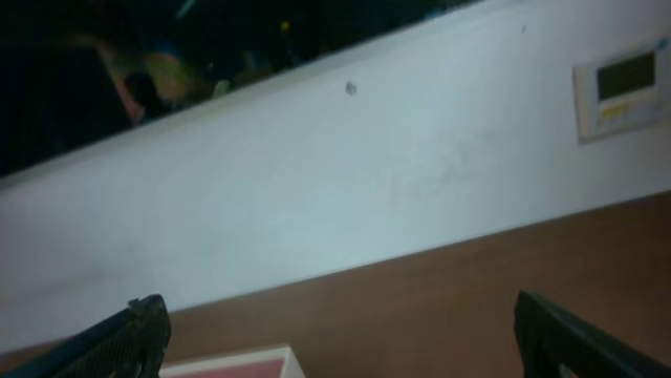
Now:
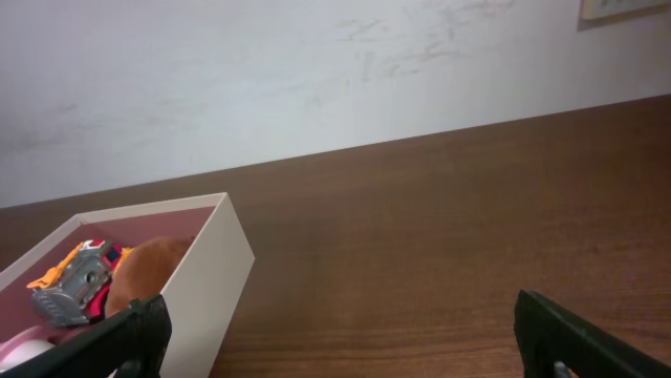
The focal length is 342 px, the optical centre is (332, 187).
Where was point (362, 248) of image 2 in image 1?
out of view
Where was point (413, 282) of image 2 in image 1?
out of view
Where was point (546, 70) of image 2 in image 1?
[558, 178]
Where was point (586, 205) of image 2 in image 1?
[621, 329]
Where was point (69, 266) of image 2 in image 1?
out of view
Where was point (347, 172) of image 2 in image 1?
[388, 289]
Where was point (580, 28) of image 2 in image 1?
[581, 143]
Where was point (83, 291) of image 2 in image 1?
out of view
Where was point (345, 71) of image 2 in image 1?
[375, 196]
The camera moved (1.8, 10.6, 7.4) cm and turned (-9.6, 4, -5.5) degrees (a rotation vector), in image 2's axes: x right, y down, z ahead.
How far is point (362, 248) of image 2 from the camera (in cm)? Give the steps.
Match in image 1: out of view, so can't triangulate
Depth ≈ 38.1 cm
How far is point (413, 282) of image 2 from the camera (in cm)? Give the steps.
Match in image 1: out of view, so can't triangulate
Depth ≈ 32.2 cm
